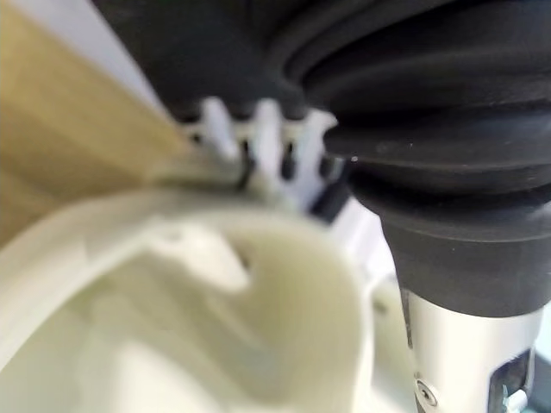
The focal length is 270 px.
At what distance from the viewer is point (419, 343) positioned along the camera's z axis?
0.108 metres

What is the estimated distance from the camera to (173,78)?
8.9cm

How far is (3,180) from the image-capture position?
16.9 cm

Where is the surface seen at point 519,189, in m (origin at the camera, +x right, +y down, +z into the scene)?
(0.058, -0.004, 0.063)

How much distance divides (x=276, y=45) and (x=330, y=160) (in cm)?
14.6

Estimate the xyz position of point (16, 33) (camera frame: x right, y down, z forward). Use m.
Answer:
(-0.156, -0.105, 0.169)

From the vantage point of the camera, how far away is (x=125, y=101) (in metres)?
0.198

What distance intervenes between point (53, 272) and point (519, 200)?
0.556ft

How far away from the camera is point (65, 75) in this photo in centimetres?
18.3

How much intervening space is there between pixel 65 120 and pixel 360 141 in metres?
0.202

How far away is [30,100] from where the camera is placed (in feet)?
0.579

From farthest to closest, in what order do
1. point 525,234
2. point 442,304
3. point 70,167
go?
point 70,167 > point 442,304 > point 525,234

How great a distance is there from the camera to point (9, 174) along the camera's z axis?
6.74 inches

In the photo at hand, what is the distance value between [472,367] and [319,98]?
0.369 ft

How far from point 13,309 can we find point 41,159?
108 millimetres

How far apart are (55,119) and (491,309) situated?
0.252 metres

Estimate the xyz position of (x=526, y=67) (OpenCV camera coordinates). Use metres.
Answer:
(0.045, -0.025, 0.048)

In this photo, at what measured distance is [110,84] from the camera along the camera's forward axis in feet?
0.639

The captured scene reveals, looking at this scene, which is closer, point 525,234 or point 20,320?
point 525,234

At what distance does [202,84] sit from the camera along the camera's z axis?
0.092 m

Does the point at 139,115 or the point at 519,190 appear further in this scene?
the point at 139,115

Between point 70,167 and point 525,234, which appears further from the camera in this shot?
point 70,167

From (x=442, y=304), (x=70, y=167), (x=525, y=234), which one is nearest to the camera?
(x=525, y=234)
